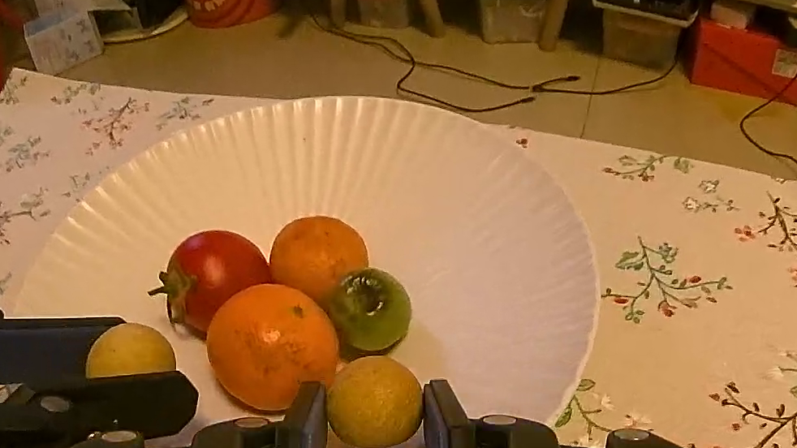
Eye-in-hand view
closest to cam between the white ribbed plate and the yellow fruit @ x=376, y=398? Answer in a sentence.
The yellow fruit is closer to the camera.
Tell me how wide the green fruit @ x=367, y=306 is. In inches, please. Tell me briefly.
Best guess: 1.0 inches.
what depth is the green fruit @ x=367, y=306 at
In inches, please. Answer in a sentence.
That's 7.7 inches.
